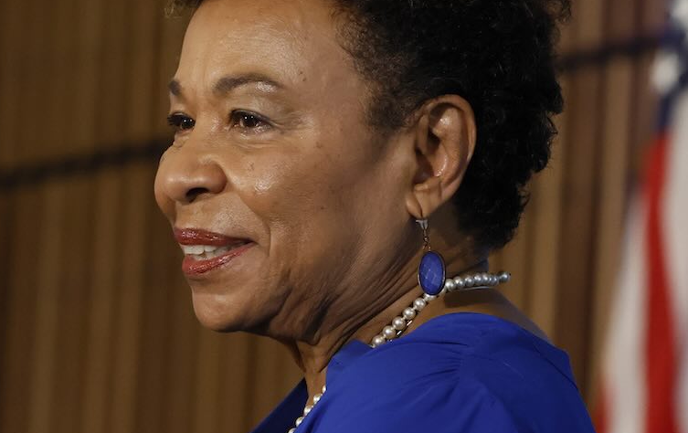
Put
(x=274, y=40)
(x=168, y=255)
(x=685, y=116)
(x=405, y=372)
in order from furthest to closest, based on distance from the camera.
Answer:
(x=168, y=255)
(x=685, y=116)
(x=274, y=40)
(x=405, y=372)

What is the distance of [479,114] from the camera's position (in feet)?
11.7

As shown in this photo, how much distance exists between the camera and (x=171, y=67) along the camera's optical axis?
9.32m

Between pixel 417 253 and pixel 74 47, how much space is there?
20.4 feet

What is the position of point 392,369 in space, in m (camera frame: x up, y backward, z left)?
(-0.12, -2.95, -0.04)

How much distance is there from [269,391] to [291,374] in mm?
103

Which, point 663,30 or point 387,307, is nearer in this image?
point 387,307

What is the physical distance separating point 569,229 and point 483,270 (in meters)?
4.03

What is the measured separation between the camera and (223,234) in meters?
3.55

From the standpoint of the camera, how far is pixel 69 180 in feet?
31.6

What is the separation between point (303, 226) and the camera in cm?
349

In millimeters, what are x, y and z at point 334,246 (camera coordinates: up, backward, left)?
(-28, -3498, 9)

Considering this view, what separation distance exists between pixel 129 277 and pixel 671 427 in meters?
3.10

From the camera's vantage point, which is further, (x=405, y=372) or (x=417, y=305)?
(x=417, y=305)

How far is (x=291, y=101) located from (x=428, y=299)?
0.23m

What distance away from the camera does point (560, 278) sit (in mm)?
7587

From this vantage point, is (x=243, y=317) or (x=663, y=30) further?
(x=663, y=30)

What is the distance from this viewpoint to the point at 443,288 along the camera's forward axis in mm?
3474

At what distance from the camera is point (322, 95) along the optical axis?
3.45 m

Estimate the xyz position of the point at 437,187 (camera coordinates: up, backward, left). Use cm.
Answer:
(3, -351, -9)

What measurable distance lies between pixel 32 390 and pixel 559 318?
2.31m

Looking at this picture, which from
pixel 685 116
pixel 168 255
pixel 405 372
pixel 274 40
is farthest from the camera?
pixel 168 255

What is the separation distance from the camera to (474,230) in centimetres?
362
